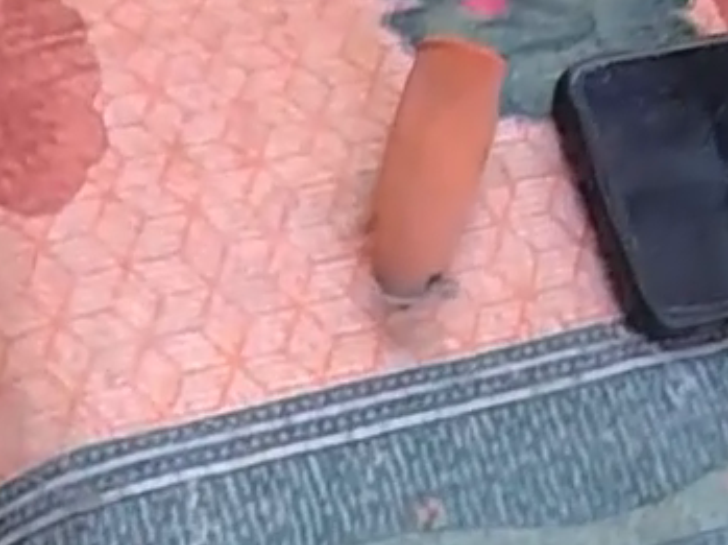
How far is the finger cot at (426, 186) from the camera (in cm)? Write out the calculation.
Opposite edges: (468, 40), (394, 301)
True size: about 6.6 cm
Apparent size = sqrt((468 - 394)^2 + (301 - 40)^2) = 271 px
Focal length: about 1190 px
Depth = focal length * true size / apparent size = 1190 * 6.6 / 271 = 29.0 cm
